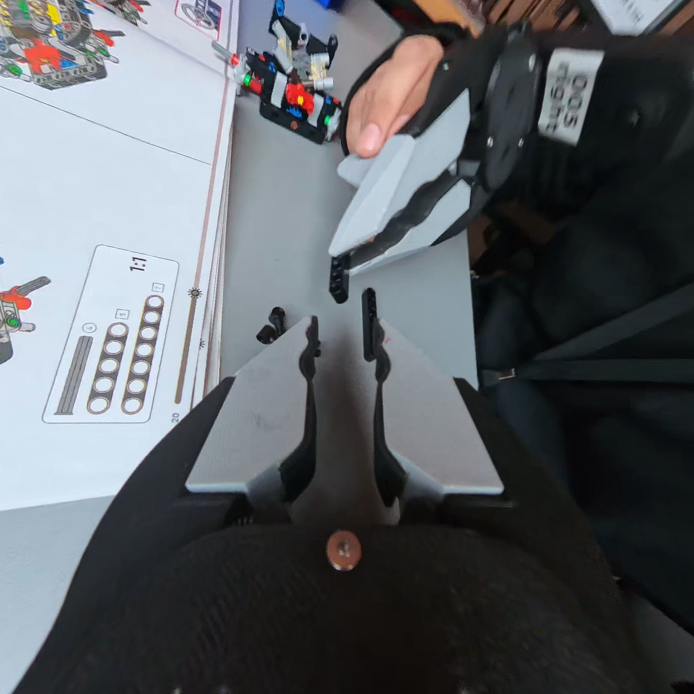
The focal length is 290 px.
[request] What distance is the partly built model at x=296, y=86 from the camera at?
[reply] 23.5 cm or so.
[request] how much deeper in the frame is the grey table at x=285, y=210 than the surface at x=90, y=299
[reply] Approximately 8.4 cm.
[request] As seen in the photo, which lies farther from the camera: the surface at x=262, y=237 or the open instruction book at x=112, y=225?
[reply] The surface at x=262, y=237 is more distant.
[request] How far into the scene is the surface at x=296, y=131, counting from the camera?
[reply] The camera is 24.8 cm from the surface at x=296, y=131.
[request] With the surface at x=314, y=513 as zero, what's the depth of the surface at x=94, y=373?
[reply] About -2.2 cm.
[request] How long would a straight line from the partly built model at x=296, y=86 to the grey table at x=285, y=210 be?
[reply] Around 11.5 cm.
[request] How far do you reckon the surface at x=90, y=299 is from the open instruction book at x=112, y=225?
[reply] I'd say 4.0 cm.
